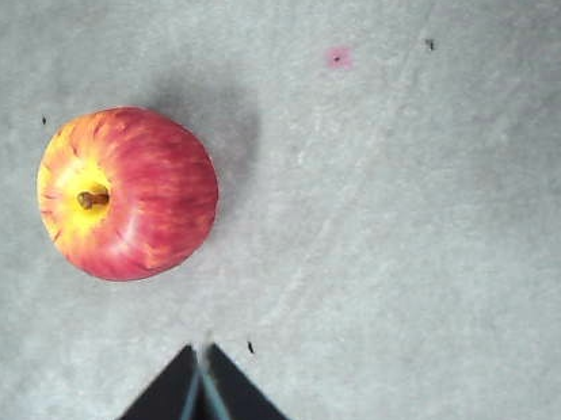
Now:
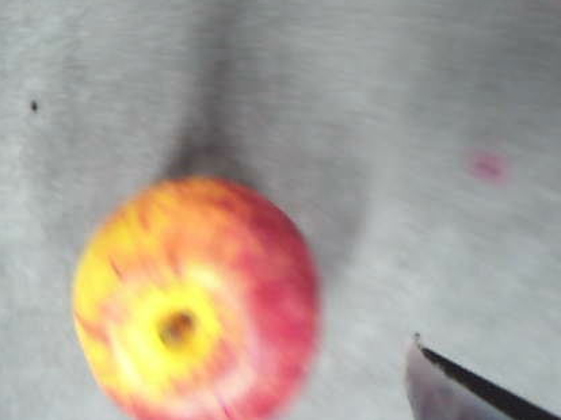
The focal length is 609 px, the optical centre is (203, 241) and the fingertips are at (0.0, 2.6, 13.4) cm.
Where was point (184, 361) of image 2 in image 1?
[97, 216]
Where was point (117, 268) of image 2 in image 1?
[49, 167]
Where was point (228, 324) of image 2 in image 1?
[113, 180]
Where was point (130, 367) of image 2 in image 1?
[67, 229]
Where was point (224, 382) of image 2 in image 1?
[120, 224]
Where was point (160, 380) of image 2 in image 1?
[84, 232]
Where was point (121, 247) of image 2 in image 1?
[48, 152]
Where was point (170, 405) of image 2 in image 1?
[92, 248]
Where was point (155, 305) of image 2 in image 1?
[75, 184]
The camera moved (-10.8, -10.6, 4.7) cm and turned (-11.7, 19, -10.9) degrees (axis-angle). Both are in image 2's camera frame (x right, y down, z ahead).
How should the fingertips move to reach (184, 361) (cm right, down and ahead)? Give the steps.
In image 1: (97, 216)
Lens distortion: small
With the camera's turn undone = (97, 216) rotated by (11.7, -19, 10.9) degrees = (-119, 32)
Shift in y = 32 - 361 = -329 px
Pixels from centre = 32 - 241 = -209 px
Depth = (focal length · move down - pixels from centre · move ahead) / shift = (609 · (-10.6) - (-209) · 4.7) / (-329) = (-6455.4 - (-982.3)) / (-329) = -5473.1 / (-329) = 16.6 cm
Right of the camera = (x - centre x) · depth / focal length = (184 - 203) · 16.6 / 609 = -0.5 cm
Down from the camera = (y - centre y) · depth / focal length = (361 - 241) · 16.6 / 609 = 3.3 cm
Offset = (right, down, depth) - fingertips = (-0.5, 3.3, 16.6) - (0.0, 2.6, 13.4) = (-0.5, 0.7, 3.2) cm
Between the fingers? no
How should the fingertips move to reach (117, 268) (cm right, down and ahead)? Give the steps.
In image 1: (49, 167)
Lens distortion: small
With the camera's turn undone = (49, 167) rotated by (11.7, -19, 10.9) degrees = (-177, -45)
Shift in y = -45 - 268 = -313 px
Pixels from centre = -45 - 241 = -286 px
Depth = (focal length · move down - pixels from centre · move ahead) / shift = (609 · (-10.6) - (-286) · 4.7) / (-313) = (-6455.4 - (-1344.2)) / (-313) = -5111.2 / (-313) = 16.3 cm
Right of the camera = (x - centre x) · depth / focal length = (117 - 203) · 16.3 / 609 = -2.3 cm
Down from the camera = (y - centre y) · depth / focal length = (268 - 241) · 16.3 / 609 = 0.7 cm
Offset = (right, down, depth) - fingertips = (-2.3, 0.7, 16.3) - (0.0, 2.6, 13.4) = (-2.3, -1.9, 2.9) cm
Between the fingers? no
